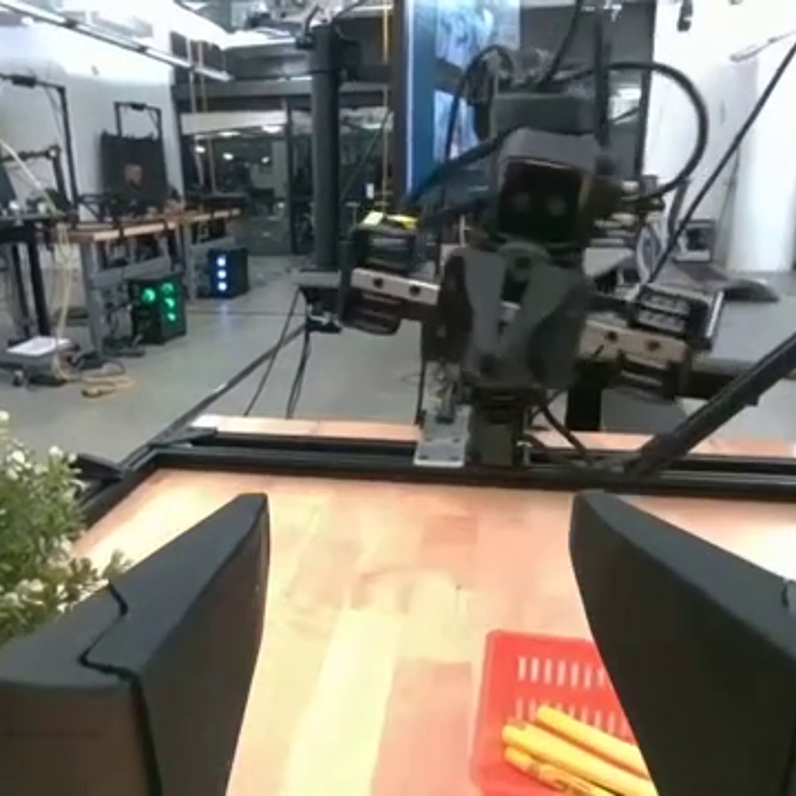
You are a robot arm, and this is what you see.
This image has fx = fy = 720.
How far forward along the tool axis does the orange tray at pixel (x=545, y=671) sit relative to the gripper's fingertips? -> ~8.7 inches
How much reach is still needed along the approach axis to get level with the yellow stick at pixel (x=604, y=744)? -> ~7.4 inches
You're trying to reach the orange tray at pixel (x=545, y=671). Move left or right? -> Right
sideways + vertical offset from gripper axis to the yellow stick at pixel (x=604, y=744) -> Right by 4.5 inches, down by 9.2 inches
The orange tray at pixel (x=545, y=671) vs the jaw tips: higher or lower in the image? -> Lower
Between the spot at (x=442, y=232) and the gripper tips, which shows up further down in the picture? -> The gripper tips
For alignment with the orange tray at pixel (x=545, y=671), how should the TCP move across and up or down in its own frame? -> Right by 3.5 inches, down by 8.5 inches
